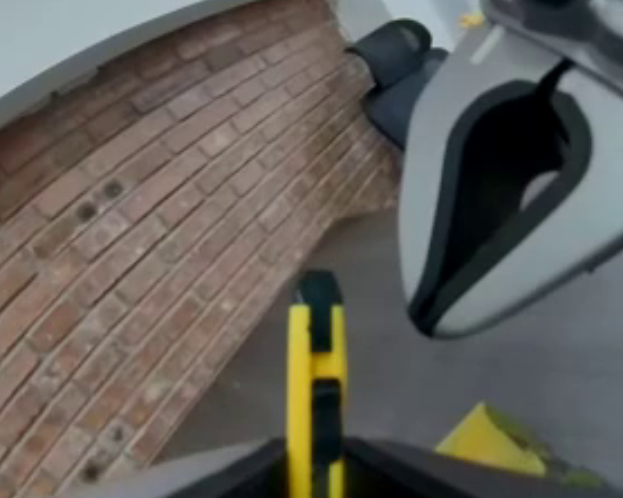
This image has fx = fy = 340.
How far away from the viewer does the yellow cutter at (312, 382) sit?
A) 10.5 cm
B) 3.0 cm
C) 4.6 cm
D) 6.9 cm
A)
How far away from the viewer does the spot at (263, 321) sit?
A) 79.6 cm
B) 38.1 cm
A)
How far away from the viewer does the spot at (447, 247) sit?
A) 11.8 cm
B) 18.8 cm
A)
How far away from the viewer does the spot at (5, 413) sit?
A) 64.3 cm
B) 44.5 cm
B)
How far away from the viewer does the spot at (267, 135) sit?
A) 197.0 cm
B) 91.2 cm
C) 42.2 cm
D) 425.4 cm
B)
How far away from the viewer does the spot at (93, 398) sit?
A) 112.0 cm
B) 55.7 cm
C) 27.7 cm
B)
